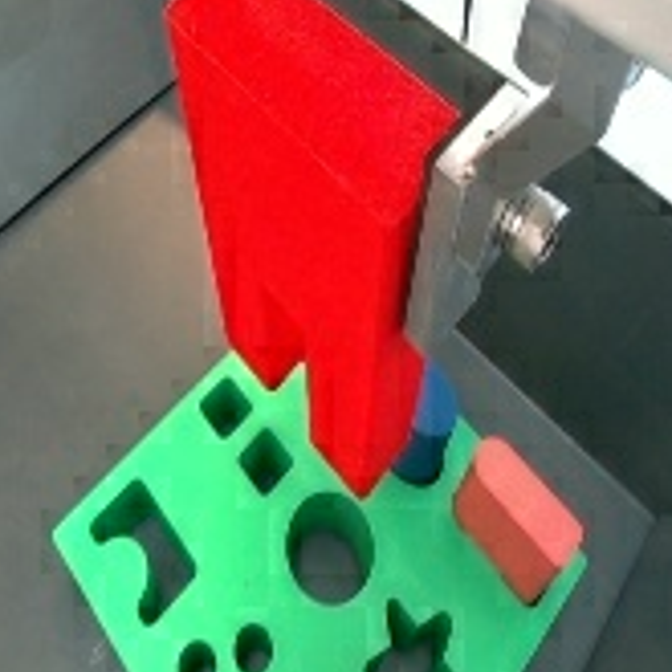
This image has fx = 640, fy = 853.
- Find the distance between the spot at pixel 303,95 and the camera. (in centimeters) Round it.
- Roughly 12 cm.
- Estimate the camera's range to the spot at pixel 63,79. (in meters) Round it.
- That's 0.54 m.
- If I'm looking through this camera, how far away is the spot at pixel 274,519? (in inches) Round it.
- It's 15 in away.
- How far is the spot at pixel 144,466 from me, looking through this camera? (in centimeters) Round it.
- 39 cm, roughly.
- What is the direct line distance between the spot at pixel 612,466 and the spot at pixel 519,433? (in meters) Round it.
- Just about 0.07 m.
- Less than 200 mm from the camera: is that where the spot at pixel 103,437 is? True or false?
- false
